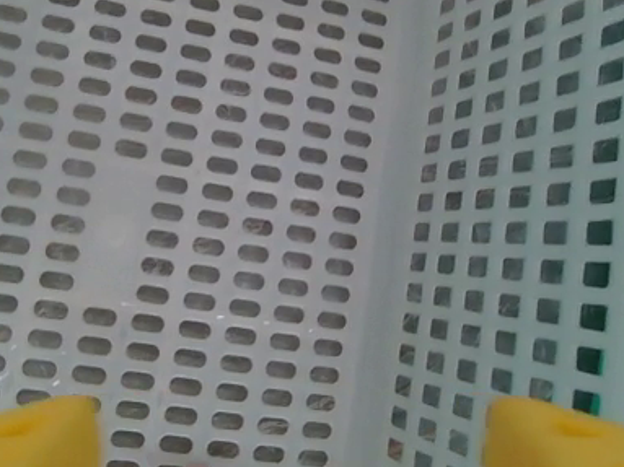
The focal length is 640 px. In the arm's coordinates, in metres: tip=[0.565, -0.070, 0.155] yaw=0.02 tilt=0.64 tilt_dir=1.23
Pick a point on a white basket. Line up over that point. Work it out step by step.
White basket: pixel (567, 122)
Going straight down, the gripper lands at: (198, 342)
Offset right in the image: about 0.089 m
Offset up in the image: about 0.061 m
Image right, in the arm's axes = (cos(yaw), sin(yaw)) = (cos(0.02), sin(0.02)) = (1.000, 0.020)
Image up, in the arm's axes = (-sin(yaw), cos(yaw)) = (-0.020, 1.000)
Move = offset right * image right + offset up * image up = 0.089 * (1.000, 0.020) + 0.061 * (-0.020, 1.000) = (0.088, 0.063) m
Goal = tip + move = (0.565, -0.070) + (0.088, 0.063) = (0.653, -0.007) m
Length of the move = sqrt(0.088^2 + 0.063^2) = 0.108 m
Lined up before moving (within 0.02 m)? 0.108 >= 0.02, so no
